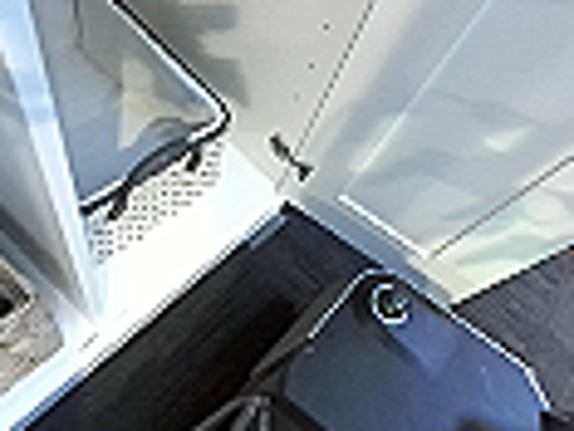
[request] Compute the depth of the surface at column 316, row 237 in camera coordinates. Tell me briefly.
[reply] The surface at column 316, row 237 lies at roughly 93.8 centimetres from the camera.
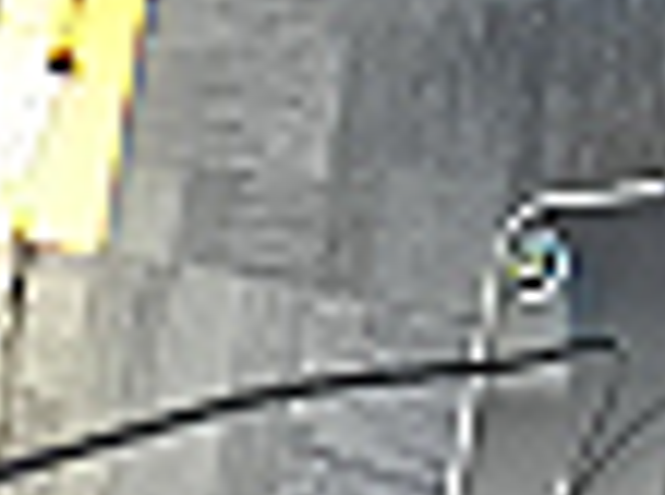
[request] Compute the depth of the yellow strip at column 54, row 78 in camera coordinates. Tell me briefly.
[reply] The yellow strip at column 54, row 78 lies at roughly 210.1 centimetres from the camera.
